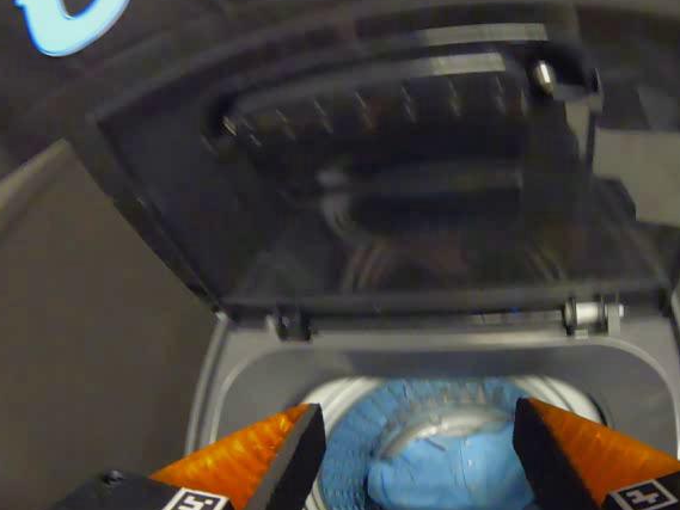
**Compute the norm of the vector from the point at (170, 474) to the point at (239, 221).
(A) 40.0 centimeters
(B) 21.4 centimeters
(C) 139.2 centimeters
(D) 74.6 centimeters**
(B) 21.4 centimeters

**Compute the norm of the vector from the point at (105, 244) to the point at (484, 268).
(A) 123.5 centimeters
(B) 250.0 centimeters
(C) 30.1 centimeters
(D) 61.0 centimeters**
(C) 30.1 centimeters

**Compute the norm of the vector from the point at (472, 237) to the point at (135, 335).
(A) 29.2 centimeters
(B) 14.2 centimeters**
(A) 29.2 centimeters

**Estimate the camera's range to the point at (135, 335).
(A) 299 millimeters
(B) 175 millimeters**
(A) 299 millimeters

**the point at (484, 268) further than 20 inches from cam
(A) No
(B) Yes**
(A) No

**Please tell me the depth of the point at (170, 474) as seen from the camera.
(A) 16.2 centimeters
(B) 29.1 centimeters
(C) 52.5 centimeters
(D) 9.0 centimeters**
(D) 9.0 centimeters

